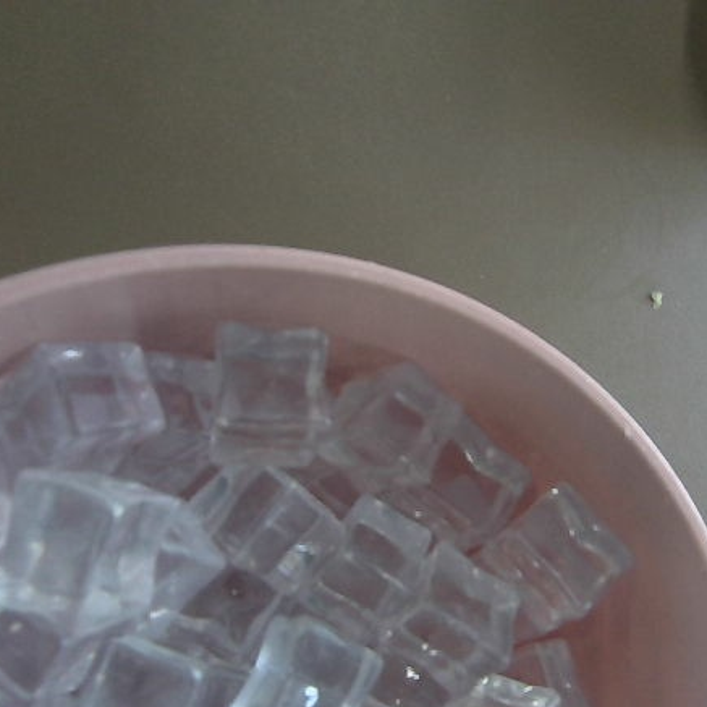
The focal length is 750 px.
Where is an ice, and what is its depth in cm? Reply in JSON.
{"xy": [272, 419], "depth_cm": 15.6}
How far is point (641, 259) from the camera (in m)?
0.266
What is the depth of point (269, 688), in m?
0.159
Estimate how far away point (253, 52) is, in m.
0.222
